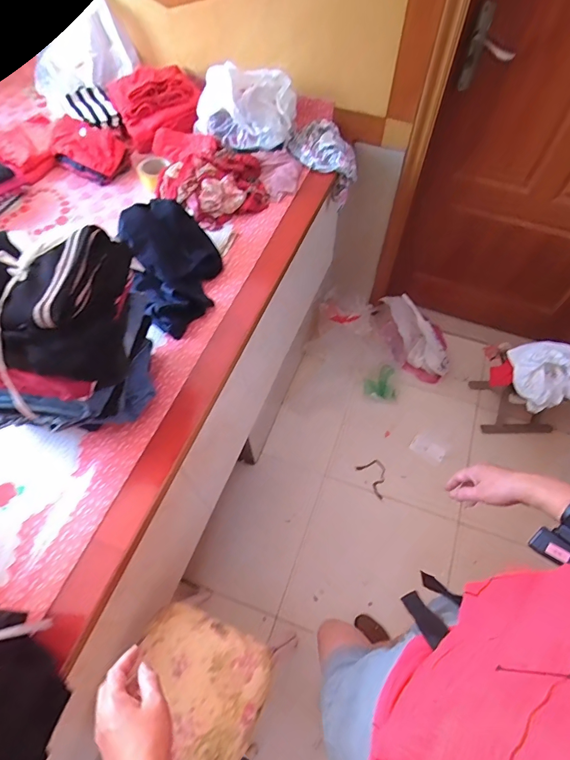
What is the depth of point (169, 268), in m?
0.819
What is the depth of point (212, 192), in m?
0.994
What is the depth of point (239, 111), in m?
1.012
